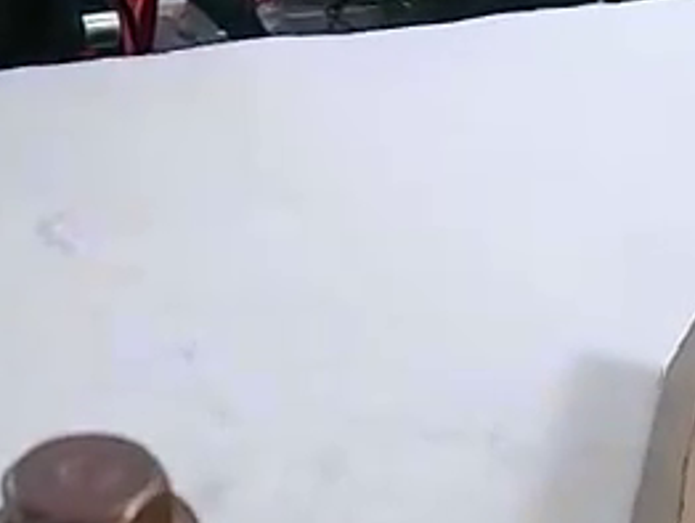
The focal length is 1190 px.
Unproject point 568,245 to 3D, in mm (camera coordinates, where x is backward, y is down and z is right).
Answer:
(-577, -7, 100)

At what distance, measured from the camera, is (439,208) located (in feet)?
1.887

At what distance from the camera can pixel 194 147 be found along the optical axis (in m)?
0.568

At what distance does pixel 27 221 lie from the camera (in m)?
0.496

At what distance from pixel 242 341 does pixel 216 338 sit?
0.034ft

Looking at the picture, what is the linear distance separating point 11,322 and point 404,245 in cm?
18.4

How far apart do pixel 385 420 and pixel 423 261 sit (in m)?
0.106

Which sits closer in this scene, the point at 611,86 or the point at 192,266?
the point at 192,266

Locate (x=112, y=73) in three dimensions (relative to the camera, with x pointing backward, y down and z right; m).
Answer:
(-0.610, -0.097, -0.120)

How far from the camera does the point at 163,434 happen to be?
0.415 metres

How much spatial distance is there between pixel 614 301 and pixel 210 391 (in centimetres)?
20.0

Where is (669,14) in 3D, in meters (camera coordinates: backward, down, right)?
(-0.834, -0.160, 0.206)

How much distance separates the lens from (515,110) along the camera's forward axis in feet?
2.213

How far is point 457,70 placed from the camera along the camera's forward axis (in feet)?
2.297

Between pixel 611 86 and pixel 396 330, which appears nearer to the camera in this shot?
pixel 396 330

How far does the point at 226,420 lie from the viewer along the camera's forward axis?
0.427 metres

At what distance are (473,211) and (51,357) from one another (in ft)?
0.755

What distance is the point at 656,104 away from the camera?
2.360 ft

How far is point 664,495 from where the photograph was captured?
0.406 meters

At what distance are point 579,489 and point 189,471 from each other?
0.469ft
